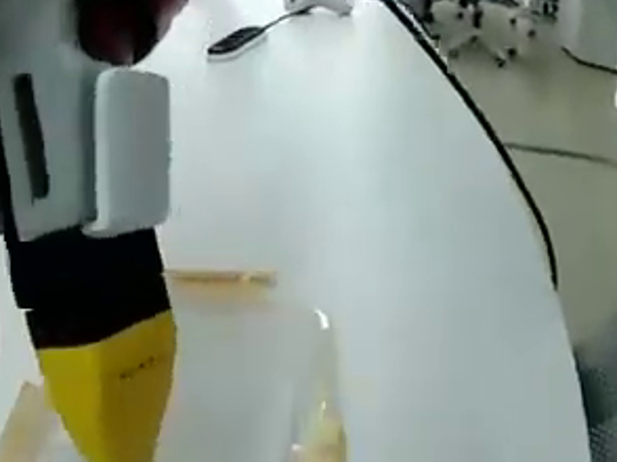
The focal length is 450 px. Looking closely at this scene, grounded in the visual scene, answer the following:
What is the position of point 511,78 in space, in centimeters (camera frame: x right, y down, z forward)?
(131.0, -100.0, 250.1)

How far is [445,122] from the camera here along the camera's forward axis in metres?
0.408

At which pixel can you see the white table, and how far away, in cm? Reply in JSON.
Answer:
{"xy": [422, 225], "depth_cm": 30.0}

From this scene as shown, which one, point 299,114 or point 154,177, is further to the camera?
point 299,114

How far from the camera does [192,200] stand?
336 mm

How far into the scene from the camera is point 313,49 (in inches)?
22.73

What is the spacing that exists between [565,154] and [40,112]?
2256 mm

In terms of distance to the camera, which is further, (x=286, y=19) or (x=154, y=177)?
(x=286, y=19)

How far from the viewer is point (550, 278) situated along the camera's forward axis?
0.263 m

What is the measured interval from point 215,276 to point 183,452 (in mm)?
114

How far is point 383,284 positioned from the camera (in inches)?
10.32

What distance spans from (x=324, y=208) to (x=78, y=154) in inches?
9.96

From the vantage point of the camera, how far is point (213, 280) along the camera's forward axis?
26.9 centimetres

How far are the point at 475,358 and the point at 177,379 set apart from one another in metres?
0.162

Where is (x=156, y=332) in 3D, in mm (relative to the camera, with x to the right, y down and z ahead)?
(-34, 23, 94)

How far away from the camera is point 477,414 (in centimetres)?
19.8

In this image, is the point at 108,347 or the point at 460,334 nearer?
the point at 108,347

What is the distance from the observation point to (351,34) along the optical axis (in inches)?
24.50
